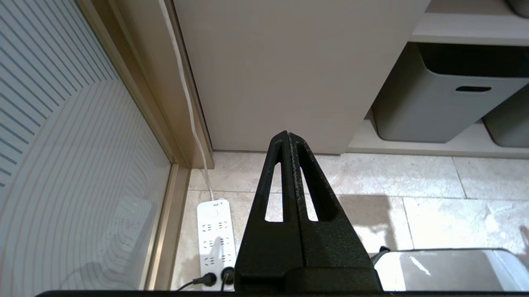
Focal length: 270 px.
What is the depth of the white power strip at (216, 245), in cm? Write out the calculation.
Physical size ≈ 9.1 cm
Edges: (199, 247), (234, 243)
Size in pixels = sqrt((234 - 199)^2 + (247 - 243)^2) = 35 px
Depth = focal length * physical size / size in pixels = 270 * 9.1 / 35 = 70.2 cm
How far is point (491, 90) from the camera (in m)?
0.611
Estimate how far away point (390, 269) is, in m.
0.463
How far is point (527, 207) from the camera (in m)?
0.790
